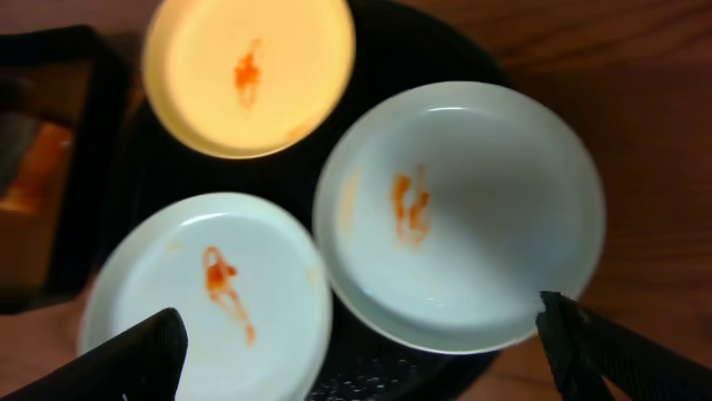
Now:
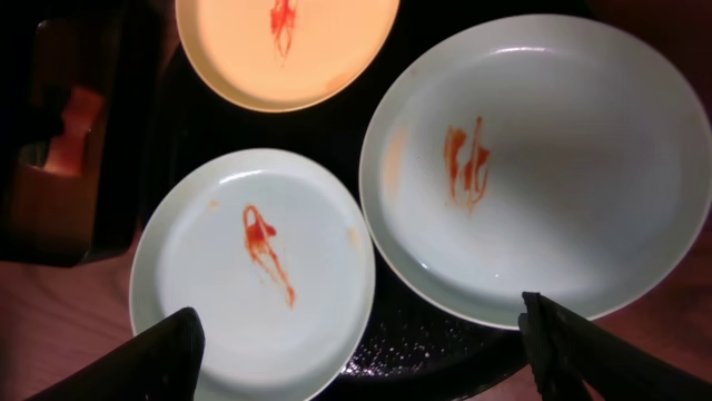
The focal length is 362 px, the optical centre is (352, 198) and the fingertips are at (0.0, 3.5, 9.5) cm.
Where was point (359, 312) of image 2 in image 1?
[316, 347]
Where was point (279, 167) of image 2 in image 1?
[241, 210]
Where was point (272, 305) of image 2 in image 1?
[230, 344]
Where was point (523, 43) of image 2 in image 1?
[452, 104]
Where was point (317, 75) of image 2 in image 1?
[278, 126]
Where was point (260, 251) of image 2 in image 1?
[220, 291]
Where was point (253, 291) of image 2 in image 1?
[212, 331]
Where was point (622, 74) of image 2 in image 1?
[529, 130]
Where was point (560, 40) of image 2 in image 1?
[480, 102]
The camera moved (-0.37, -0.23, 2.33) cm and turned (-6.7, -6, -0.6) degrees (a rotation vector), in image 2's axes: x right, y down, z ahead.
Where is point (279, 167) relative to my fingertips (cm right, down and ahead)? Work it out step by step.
In image 1: (241, 210)
Lens distortion: small
With the camera's turn undone = (241, 210) rotated by (6.7, 6, 0.6) degrees = (281, 167)
Disparity in x = 281 - 279 = 2 px, too small to triangulate
Estimated depth: about 26.8 cm
Right of the camera = (x - centre x) * depth / focal length = (279 - 352) * 26.8 / 362 = -5.4 cm
Down from the camera = (y - centre y) * depth / focal length = (167 - 198) * 26.8 / 362 = -2.3 cm
Offset = (right, down, depth) - fingertips = (-5.4, -2.3, 26.8) - (0.0, 3.5, 9.5) = (-5.4, -5.8, 17.3) cm
Between the fingers? no
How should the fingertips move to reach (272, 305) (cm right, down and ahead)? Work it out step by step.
In image 1: (230, 344)
Lens distortion: small, but the parallax is too slight for a reliable depth
Estimated depth: about 25.5 cm
Right of the camera = (x - centre x) * depth / focal length = (272 - 352) * 25.5 / 362 = -5.6 cm
Down from the camera = (y - centre y) * depth / focal length = (305 - 198) * 25.5 / 362 = 7.5 cm
Offset = (right, down, depth) - fingertips = (-5.6, 7.5, 25.5) - (0.0, 3.5, 9.5) = (-5.6, 4.0, 16.0) cm
Between the fingers? no
